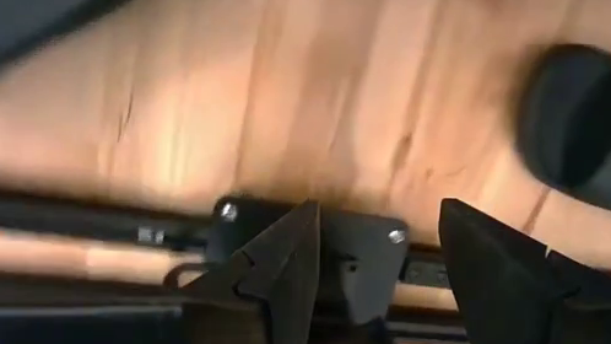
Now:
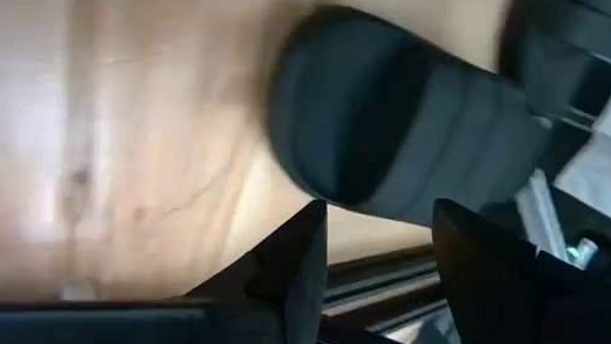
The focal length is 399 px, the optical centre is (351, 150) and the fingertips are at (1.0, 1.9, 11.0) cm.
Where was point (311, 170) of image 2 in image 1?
[546, 156]
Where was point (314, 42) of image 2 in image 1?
[552, 67]
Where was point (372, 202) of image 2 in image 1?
[587, 186]
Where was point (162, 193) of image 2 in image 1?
[444, 161]
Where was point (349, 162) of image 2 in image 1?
[573, 151]
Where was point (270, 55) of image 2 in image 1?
[521, 77]
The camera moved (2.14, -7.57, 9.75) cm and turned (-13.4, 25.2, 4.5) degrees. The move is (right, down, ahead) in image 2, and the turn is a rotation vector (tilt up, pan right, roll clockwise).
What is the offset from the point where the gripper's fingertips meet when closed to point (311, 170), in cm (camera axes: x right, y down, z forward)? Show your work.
In image 1: (546, 156)
Lens distortion: small
Without the rotation = (546, 156) rotated by (13.4, -25.2, -4.5) degrees = (355, 56)
Disparity in y = 56 - 170 = -114 px
Pixels from centre = 56 - 150 = -94 px
Depth = (focal length * move down - pixels from centre * move ahead) / disparity = (399 * (-7.57) - (-94) * 9.75) / (-114) = (-3020.43 - (-916.5)) / (-114) = -2103.93 / (-114) = 18.5 cm
Right of the camera = (x - centre x) * depth / focal length = (311 - 351) * 18.5 / 399 = -1.9 cm
Down from the camera = (y - centre y) * depth / focal length = (170 - 150) * 18.5 / 399 = 0.9 cm
From the fingertips = (right, down, depth) - fingertips = (-1.9, 0.9, 18.5) - (1.0, 1.9, 11.0) = (-2.9, -1.0, 7.5) cm
If I closed now, would that point be between the fingertips? no
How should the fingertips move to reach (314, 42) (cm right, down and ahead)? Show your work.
In image 1: (552, 67)
Lens distortion: small
Without the rotation = (552, 67) rotated by (13.4, -25.2, -4.5) degrees = (358, -32)
Disparity in y = -32 - 42 = -74 px
Pixels from centre = -32 - 150 = -182 px
Depth = (focal length * move down - pixels from centre * move ahead) / disparity = (399 * (-7.57) - (-182) * 9.75) / (-74) = (-3020.43 - (-1774.5)) / (-74) = -1245.93 / (-74) = 16.8 cm
Right of the camera = (x - centre x) * depth / focal length = (314 - 351) * 16.8 / 399 = -1.6 cm
Down from the camera = (y - centre y) * depth / focal length = (42 - 150) * 16.8 / 399 = -4.5 cm
From the fingertips = (right, down, depth) - fingertips = (-1.6, -4.5, 16.8) - (1.0, 1.9, 11.0) = (-2.6, -6.4, 5.8) cm
If I closed now, would that point be between the fingertips? no
